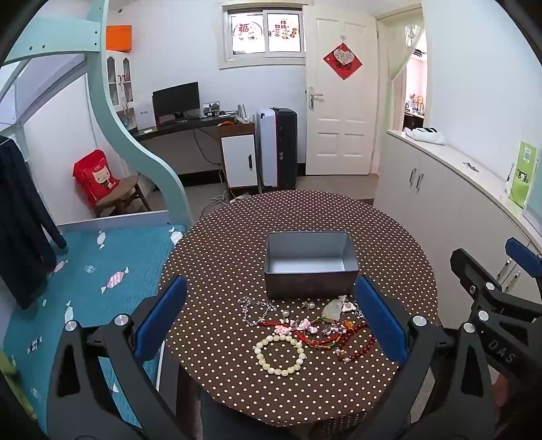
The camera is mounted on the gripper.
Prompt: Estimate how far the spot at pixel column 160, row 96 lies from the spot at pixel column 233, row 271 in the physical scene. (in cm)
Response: Best guess: 213.5 cm.

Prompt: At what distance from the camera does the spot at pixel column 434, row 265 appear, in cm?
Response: Looks like 84.0 cm.

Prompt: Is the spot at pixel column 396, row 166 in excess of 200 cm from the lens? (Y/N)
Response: N

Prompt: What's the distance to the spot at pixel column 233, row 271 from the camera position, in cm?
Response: The spot at pixel column 233, row 271 sits about 38.0 cm away.

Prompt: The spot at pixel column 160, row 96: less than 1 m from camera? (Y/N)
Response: N

